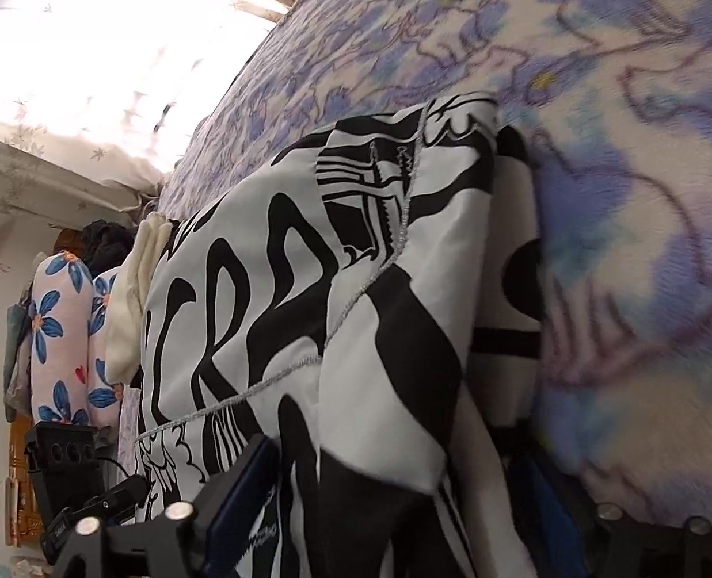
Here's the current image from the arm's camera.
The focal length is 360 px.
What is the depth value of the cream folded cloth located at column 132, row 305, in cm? 53.5
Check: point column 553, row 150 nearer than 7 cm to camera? No.
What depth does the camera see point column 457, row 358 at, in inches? 2.9
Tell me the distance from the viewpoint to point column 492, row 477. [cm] 7.2
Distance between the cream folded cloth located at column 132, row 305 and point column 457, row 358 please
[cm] 62.3
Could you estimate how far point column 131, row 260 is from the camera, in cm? 57.3
